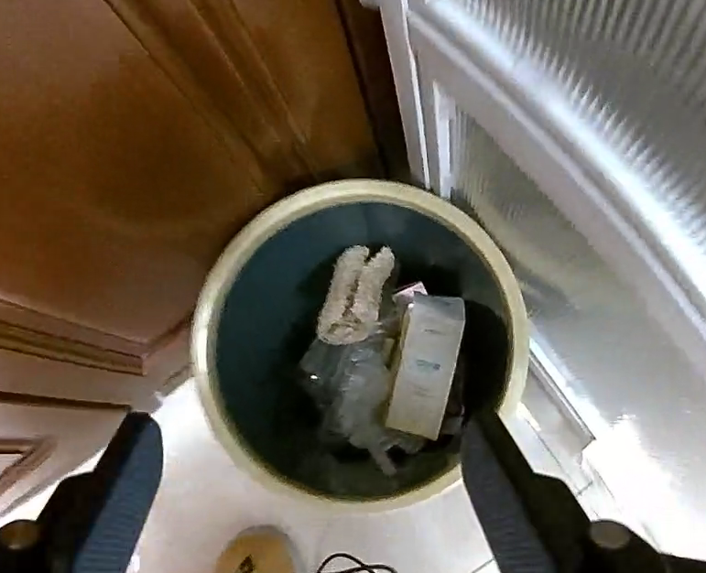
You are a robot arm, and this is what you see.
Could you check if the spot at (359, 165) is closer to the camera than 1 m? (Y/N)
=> Y
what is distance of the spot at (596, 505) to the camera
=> Maybe 0.520 m.
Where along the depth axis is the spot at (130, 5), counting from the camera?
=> I'd estimate 0.199 m.
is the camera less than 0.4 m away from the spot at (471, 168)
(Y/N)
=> Y
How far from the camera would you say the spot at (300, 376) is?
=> 0.540 m or so.
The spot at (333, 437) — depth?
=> Maybe 0.512 m.
